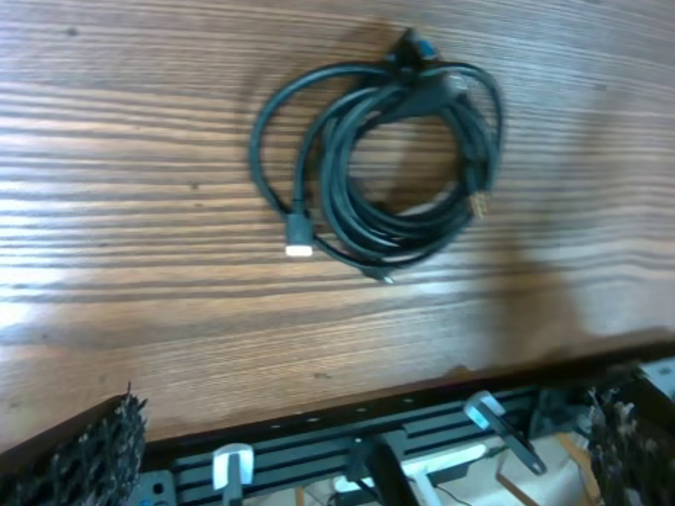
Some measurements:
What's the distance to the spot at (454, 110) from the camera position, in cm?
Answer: ~24 cm
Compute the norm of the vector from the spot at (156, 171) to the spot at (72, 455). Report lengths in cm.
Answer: ~19 cm
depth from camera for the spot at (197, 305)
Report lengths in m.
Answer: ~0.29 m
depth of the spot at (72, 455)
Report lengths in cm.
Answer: ~8 cm
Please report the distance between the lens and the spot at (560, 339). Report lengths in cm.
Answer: ~41 cm
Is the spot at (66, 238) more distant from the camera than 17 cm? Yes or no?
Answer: Yes
